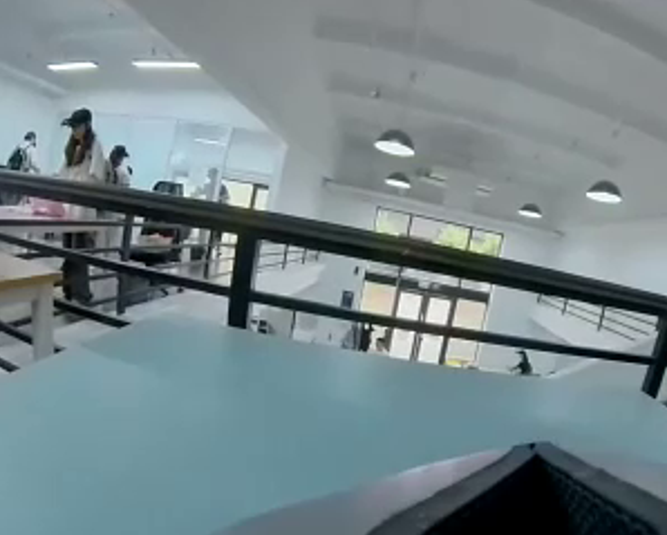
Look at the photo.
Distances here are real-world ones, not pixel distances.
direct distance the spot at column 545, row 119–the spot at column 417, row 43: 2.36 metres
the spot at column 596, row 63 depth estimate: 2.81 metres
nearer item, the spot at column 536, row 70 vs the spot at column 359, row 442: the spot at column 359, row 442
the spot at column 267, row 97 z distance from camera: 4.22 metres
